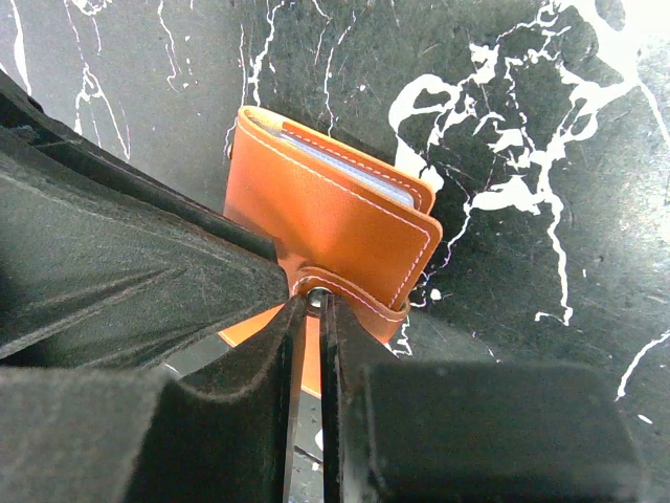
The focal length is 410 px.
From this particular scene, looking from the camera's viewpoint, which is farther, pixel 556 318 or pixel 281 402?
pixel 556 318

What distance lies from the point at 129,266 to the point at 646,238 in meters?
0.137

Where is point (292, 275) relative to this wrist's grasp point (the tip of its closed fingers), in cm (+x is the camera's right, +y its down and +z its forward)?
(-0.8, -1.0, 0.3)

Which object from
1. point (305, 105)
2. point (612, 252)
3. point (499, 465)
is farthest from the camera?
point (305, 105)

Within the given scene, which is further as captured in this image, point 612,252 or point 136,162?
point 136,162

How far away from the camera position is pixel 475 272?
5.48 inches

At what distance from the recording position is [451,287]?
0.146 meters

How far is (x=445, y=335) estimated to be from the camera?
0.516 feet

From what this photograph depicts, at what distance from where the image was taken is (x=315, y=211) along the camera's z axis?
13.8 centimetres

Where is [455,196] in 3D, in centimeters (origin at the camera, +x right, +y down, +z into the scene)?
(3.8, -1.9, 13.0)

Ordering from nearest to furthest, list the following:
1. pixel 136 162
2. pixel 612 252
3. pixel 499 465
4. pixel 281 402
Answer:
pixel 499 465 < pixel 281 402 < pixel 612 252 < pixel 136 162

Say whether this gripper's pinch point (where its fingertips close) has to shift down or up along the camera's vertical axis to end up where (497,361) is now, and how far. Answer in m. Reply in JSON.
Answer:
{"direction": "down", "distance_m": 0.022}

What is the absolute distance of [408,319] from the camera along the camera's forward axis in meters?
0.161

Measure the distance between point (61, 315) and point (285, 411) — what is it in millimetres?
58

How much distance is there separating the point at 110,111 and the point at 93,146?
8.0 cm

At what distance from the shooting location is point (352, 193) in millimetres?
131

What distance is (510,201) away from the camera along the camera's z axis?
0.123 meters

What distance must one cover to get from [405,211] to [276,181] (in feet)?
0.148

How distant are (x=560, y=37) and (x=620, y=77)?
0.017 meters

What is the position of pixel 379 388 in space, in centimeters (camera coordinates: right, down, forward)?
(0.4, 1.3, 4.0)

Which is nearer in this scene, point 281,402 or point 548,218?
point 281,402

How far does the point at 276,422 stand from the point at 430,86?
0.098m

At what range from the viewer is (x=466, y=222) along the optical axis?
0.434 feet

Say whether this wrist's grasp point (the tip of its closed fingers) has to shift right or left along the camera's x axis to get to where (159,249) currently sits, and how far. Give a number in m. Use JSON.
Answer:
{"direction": "left", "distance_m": 0.037}

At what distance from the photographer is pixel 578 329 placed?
132 millimetres

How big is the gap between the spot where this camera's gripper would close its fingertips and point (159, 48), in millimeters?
111

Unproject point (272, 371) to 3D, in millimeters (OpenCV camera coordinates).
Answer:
(-12, 23, 80)
